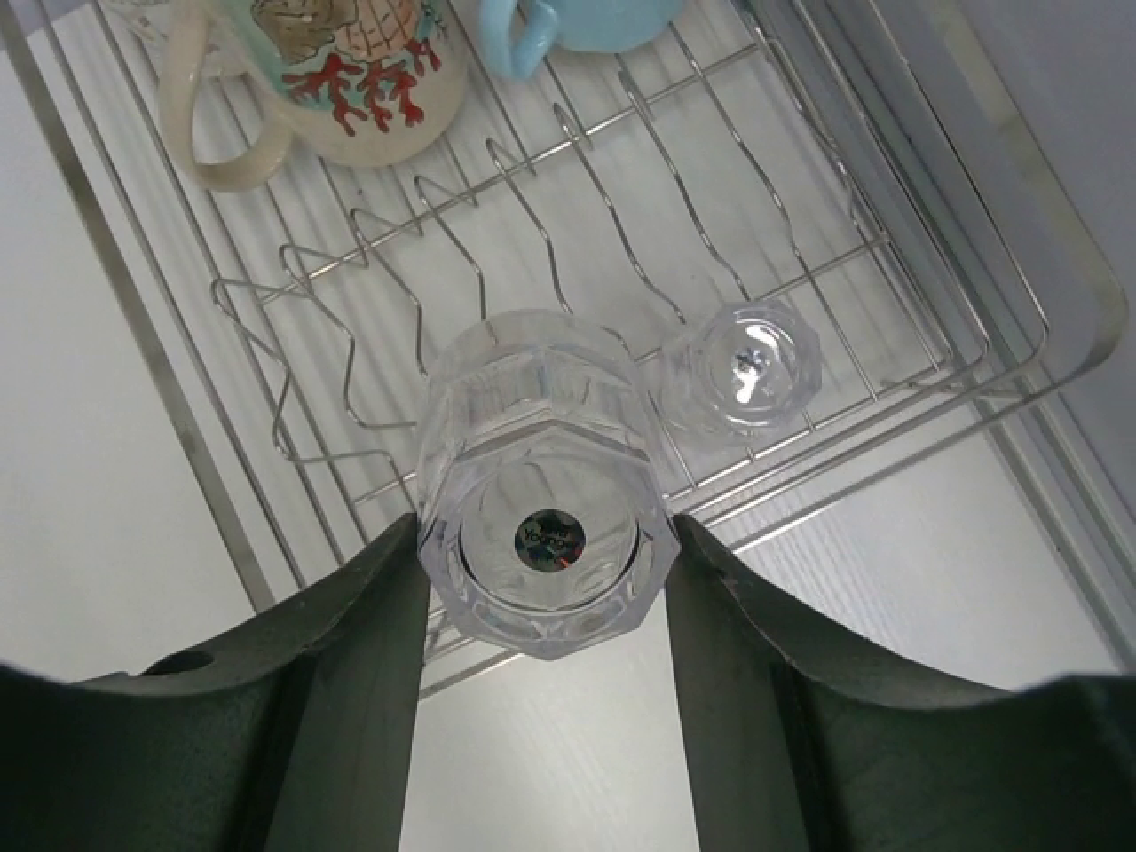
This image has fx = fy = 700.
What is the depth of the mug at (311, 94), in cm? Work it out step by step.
True size: about 12.5 cm
Edges: (160, 94), (462, 94)
Size in pixels = 462 - 160 = 302 px
Depth = focal length * true size / size in pixels = 700 * 12.5 / 302 = 29.0 cm
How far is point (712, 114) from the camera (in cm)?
34.7
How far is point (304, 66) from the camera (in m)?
0.259
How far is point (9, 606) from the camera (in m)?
0.359
